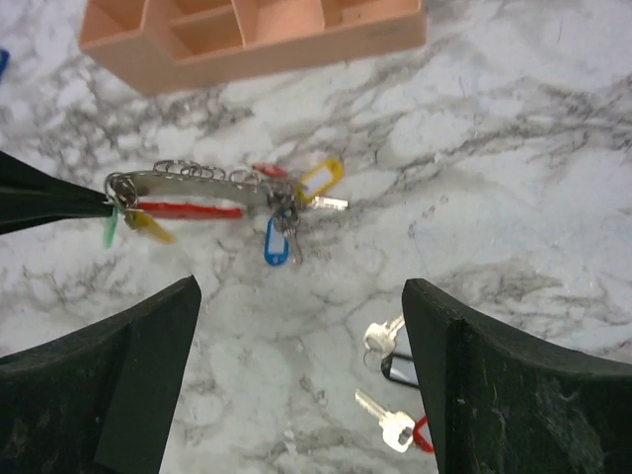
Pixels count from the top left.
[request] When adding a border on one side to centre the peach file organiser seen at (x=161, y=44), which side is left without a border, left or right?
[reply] right
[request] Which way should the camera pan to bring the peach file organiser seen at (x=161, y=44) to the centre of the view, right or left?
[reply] left
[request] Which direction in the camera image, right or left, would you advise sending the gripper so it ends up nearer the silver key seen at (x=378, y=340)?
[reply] right
